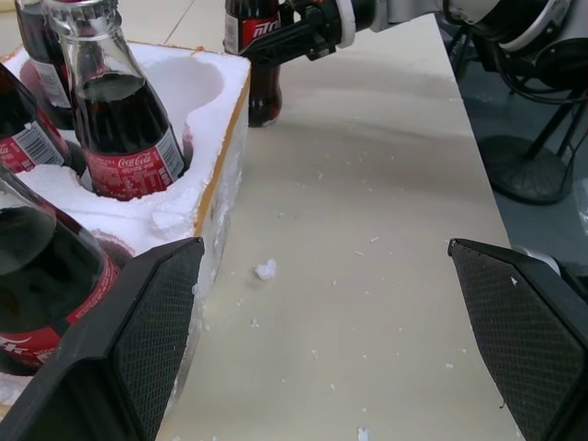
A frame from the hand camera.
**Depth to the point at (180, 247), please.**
It's roughly 0.089 metres from the lens.

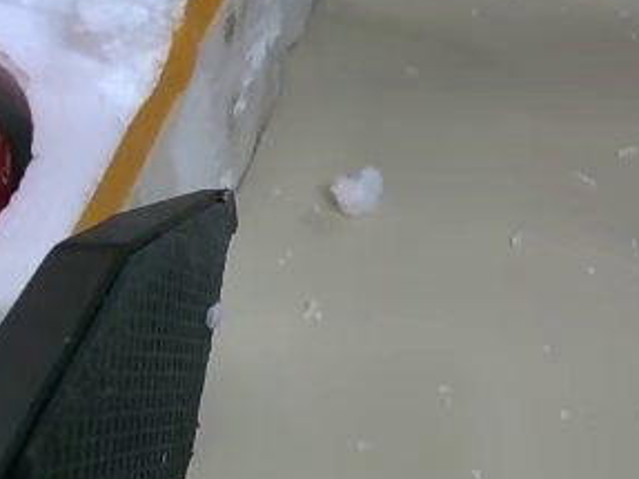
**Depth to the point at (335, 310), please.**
It's roughly 0.255 metres from the lens.

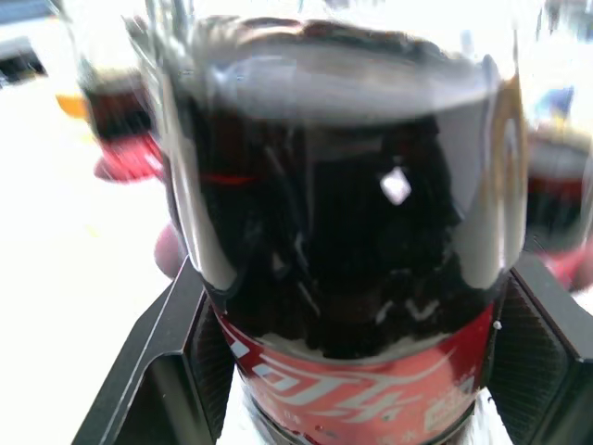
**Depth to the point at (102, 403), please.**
It's roughly 0.054 metres from the lens.

